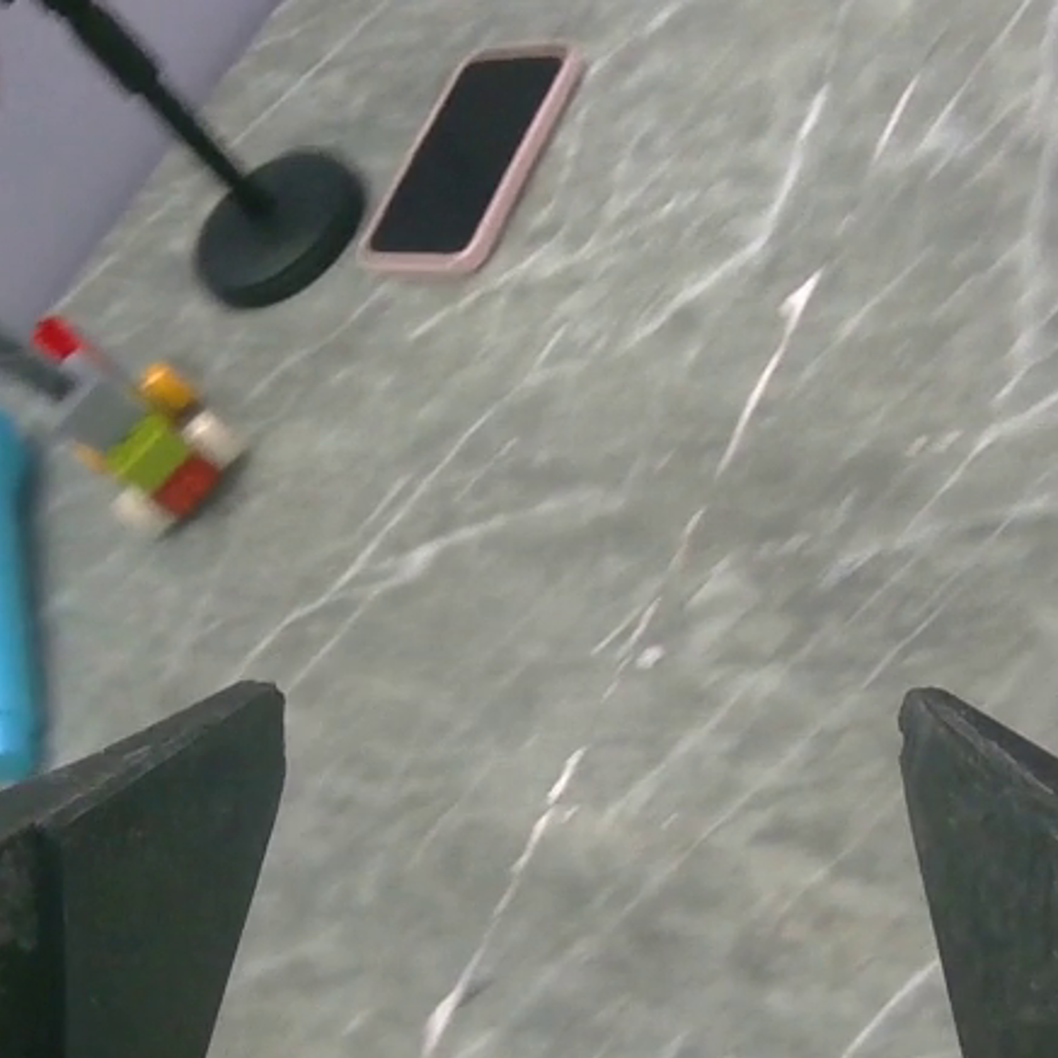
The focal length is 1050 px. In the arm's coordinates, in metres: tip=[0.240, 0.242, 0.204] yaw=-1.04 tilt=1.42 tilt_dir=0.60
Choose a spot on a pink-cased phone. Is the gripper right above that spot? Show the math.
Pink-cased phone: at (386, 260)
Spot straight below the gripper: (888, 957)
Error right in the image: about -0.206 m
Error up in the image: about 0.350 m
Image right, in the arm's axes = (cos(yaw), sin(yaw)) = (cos(-1.04), sin(-1.04)) = (0.506, -0.862)
Image up, in the arm's axes = (-sin(yaw), cos(yaw)) = (0.862, 0.506)
Move = error right * image right + error up * image up = -0.206 * (0.506, -0.862) + 0.350 * (0.862, 0.506) = (0.197, 0.355) m
New position = tip + move = (0.240, 0.242) + (0.197, 0.355) = (0.437, 0.597) m
Length of the move = sqrt(0.197^2 + 0.355^2) = 0.406 m
Lined up (within 0.02 m)? 0.406 >= 0.02, so no
